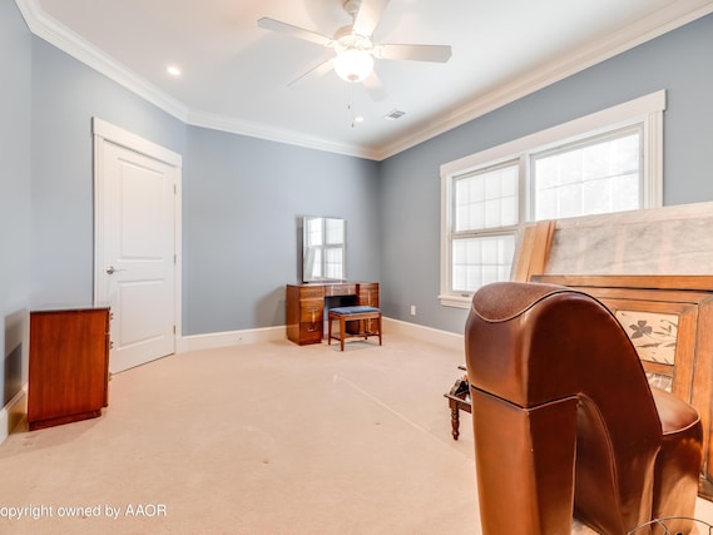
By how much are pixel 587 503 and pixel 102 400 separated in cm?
266

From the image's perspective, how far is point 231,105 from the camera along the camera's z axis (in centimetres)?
369

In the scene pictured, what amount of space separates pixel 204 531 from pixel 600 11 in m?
3.82

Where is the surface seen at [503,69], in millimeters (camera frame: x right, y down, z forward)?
(1335, -1812, 3093)

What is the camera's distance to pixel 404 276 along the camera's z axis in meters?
4.90

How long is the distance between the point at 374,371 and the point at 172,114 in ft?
11.6

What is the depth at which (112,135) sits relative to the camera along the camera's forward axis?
2880 mm

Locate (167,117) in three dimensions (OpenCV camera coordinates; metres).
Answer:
(-2.08, -1.65, 3.56)

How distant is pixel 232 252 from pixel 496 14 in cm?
350

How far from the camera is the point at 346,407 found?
2.41 metres

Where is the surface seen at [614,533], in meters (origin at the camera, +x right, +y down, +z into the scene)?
(0.73, 0.75, 0.97)

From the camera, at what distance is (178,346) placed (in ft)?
12.1

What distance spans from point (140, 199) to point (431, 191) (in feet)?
11.1

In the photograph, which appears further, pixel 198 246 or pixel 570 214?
pixel 198 246

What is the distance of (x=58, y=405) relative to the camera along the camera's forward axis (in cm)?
202

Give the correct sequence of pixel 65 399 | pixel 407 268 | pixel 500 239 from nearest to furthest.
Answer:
pixel 65 399 < pixel 500 239 < pixel 407 268

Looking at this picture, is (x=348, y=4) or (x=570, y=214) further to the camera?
(x=570, y=214)

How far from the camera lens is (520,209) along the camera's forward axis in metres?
3.43

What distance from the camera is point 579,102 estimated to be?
2921 mm

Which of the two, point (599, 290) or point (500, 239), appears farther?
point (500, 239)

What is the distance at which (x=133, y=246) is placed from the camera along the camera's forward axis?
317 cm

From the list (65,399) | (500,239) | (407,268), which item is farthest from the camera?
(407,268)

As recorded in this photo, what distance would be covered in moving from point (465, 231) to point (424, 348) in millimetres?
1508
